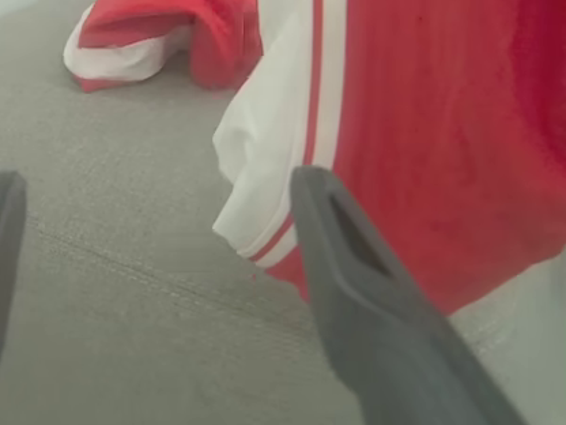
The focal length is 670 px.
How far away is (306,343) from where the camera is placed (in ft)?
1.16

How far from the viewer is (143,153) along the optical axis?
42.3 centimetres

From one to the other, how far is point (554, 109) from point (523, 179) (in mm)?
24

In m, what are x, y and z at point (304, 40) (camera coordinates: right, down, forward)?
(0.009, -0.067, 0.258)

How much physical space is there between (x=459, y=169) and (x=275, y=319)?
15.7 cm

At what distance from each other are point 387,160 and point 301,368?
145mm

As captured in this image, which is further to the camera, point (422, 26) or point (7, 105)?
point (7, 105)

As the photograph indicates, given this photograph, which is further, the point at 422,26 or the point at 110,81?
the point at 110,81

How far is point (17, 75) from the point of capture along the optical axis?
0.49m

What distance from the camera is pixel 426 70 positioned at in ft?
0.75

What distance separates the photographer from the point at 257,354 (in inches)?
14.08

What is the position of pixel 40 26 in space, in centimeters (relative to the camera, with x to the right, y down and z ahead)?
(-22.2, -17.2, 58.1)

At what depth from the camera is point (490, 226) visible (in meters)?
0.24

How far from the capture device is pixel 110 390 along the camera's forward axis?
0.39 meters

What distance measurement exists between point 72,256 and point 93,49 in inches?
6.71

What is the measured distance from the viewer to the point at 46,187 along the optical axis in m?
0.40

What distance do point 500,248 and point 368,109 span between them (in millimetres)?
66

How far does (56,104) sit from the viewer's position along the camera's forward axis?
460mm

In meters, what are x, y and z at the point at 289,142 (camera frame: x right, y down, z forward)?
(0.003, -0.028, 0.267)

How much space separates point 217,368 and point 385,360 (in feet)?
0.96
